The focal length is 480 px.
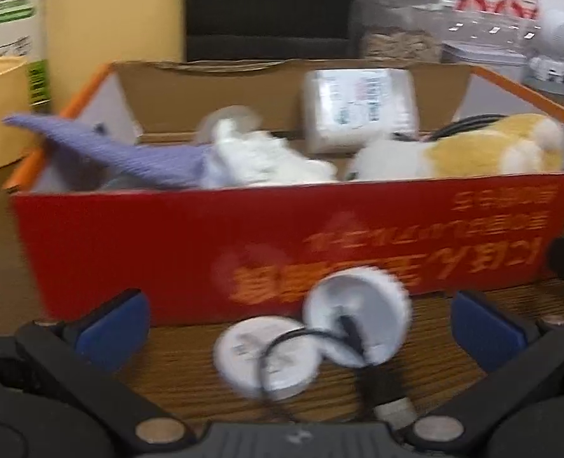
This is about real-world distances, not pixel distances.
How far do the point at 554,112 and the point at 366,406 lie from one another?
25.7cm

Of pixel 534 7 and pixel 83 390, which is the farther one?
pixel 534 7

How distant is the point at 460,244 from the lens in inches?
8.13

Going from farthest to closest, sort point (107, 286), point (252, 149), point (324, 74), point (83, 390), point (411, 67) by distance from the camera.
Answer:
point (411, 67) → point (324, 74) → point (252, 149) → point (107, 286) → point (83, 390)

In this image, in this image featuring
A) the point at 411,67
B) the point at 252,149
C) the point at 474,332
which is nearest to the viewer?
the point at 474,332

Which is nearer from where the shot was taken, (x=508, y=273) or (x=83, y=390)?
(x=83, y=390)

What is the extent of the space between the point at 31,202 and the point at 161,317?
75 mm

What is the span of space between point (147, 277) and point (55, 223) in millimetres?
44

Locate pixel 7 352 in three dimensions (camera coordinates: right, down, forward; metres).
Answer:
(-0.058, 0.028, 0.086)

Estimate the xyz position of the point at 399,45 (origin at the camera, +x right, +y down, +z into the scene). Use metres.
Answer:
(0.139, -0.216, 0.521)

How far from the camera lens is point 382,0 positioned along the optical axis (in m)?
0.483

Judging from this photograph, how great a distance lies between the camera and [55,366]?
0.258ft

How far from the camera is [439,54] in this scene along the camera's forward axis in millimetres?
528

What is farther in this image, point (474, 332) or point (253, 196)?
point (253, 196)

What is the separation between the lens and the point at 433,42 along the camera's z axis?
52.0cm

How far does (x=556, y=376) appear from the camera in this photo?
75 mm

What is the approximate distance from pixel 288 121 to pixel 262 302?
23.0 cm

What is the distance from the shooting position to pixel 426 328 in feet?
0.693

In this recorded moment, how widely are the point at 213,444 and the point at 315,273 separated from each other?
144mm

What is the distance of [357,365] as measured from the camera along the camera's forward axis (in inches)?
7.35

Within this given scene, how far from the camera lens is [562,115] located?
290mm

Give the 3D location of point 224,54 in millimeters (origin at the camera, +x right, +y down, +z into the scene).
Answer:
(-68, -201, 520)

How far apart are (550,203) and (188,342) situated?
0.180 m
